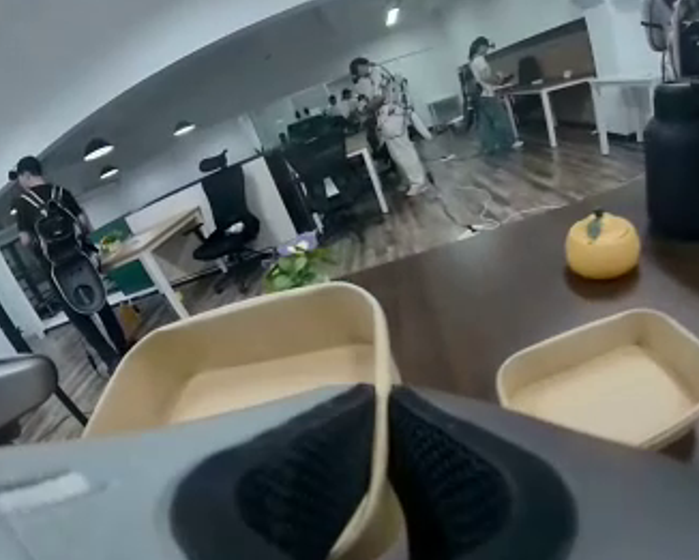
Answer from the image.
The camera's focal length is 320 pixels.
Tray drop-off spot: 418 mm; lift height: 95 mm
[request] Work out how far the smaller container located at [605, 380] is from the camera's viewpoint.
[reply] 0.25 m
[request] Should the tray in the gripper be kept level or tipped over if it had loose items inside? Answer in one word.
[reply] Level
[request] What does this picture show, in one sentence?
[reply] A gripper grips the wall of a beige tray on a dark table, with another tray nearby and people standing among desks in an office behind.
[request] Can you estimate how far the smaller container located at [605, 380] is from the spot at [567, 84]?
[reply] 3.93 m
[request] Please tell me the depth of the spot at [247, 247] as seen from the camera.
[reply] 3.09 m
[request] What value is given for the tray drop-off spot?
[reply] 418 mm
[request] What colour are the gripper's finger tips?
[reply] Black
